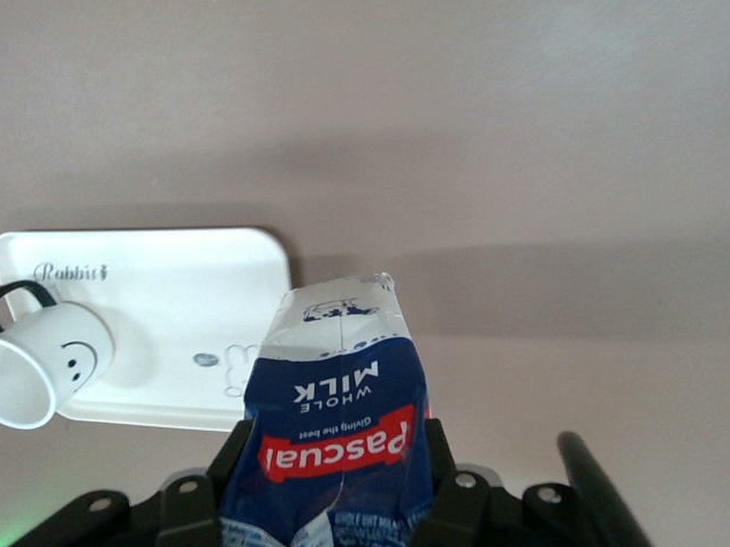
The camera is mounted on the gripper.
Along the viewing direction, how far away is the red label near (336, 440)? 134mm.
For this image, determine the depth of the spot at pixel (298, 280). 406mm.
Which has more distance from the camera: the spot at pixel (491, 428) or the spot at pixel (656, 234)? The spot at pixel (491, 428).
Estimate how far from the lens the spot at pixel (636, 469) is. 422mm.
How far from the camera would you say the spot at pixel (493, 422) is? 428mm.
Depth check: which is nearer the camera, the spot at pixel (316, 48) or the spot at pixel (685, 487)? The spot at pixel (316, 48).
The spot at pixel (493, 422) to the red label near (336, 440), how far? 336mm.
